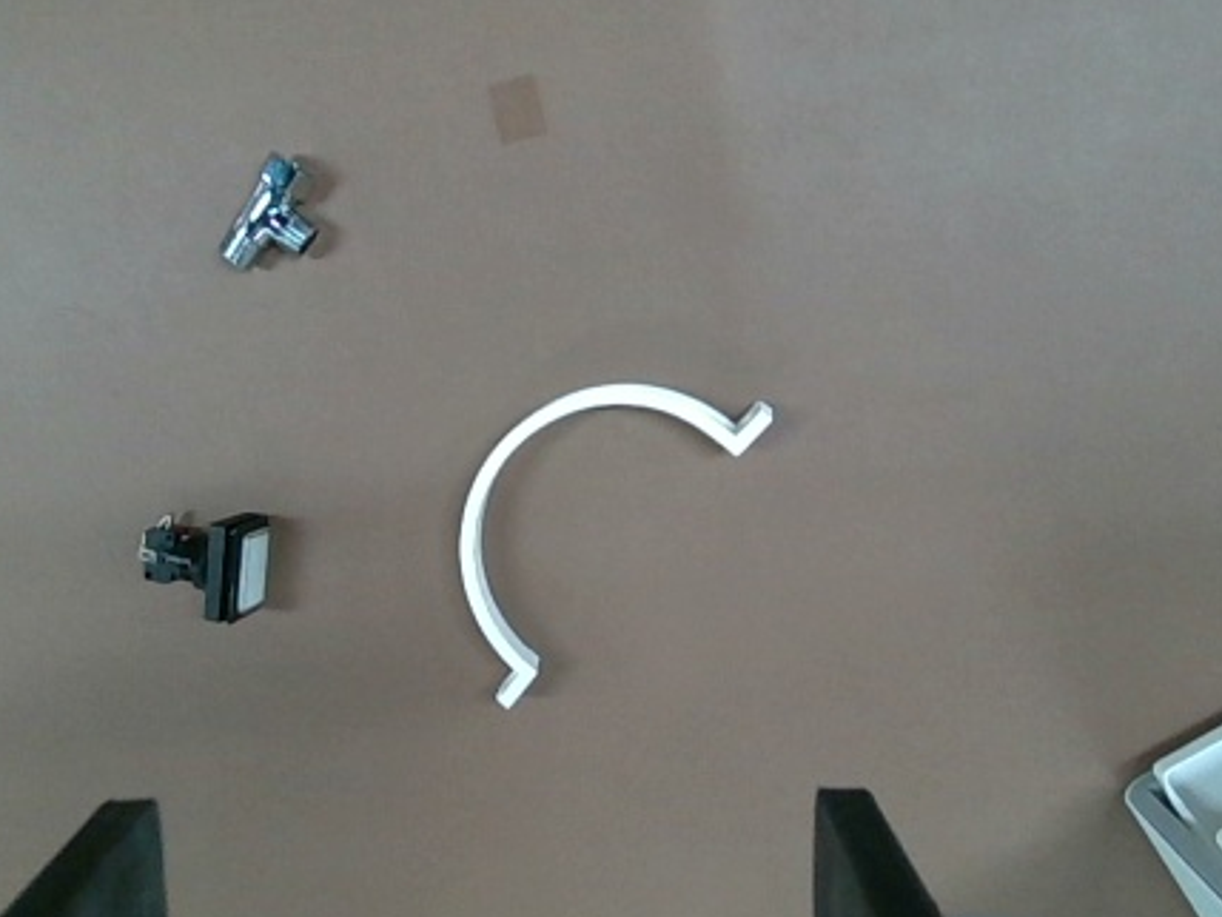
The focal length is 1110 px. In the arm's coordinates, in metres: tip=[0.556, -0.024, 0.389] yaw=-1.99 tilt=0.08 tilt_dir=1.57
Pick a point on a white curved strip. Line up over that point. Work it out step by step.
White curved strip: at (730, 431)
Going straight down, the gripper lands at: (600, 429)
Error right in the image ≈ 0.063 m
Error up in the image ≈ 0.001 m
Image right, in the arm's axes = (cos(yaw), sin(yaw)) = (cos(-1.99), sin(-1.99)) = (-0.407, -0.913)
Image up, in the arm's axes = (-sin(yaw), cos(yaw)) = (0.913, -0.407)
Move = error right * image right + error up * image up = 0.063 * (-0.407, -0.913) + 0.001 * (0.913, -0.407) = (-0.025, -0.058) m
New position = tip + move = (0.556, -0.024) + (-0.025, -0.058) = (0.531, -0.082) m
Length of the move = sqrt((-0.025)^2 + (-0.058)^2) = 0.063 m
Already lined up (within 0.02 m)? 0.063 >= 0.02, so no
